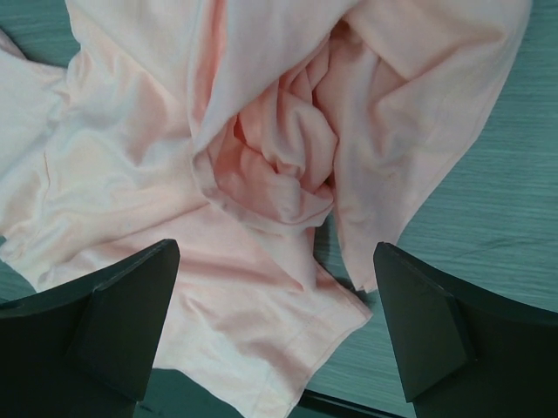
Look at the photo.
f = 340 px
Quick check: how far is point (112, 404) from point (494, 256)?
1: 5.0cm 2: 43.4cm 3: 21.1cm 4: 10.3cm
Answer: 3: 21.1cm
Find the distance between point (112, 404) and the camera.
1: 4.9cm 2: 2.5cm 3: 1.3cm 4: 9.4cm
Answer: 4: 9.4cm
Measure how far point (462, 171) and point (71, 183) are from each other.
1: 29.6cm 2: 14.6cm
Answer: 1: 29.6cm
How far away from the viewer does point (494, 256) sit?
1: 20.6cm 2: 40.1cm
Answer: 1: 20.6cm
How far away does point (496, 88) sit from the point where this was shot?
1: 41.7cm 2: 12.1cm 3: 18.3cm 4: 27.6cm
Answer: 3: 18.3cm
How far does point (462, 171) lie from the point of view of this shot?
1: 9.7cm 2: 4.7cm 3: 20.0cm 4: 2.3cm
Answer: 3: 20.0cm
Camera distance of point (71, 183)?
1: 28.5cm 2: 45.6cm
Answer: 1: 28.5cm
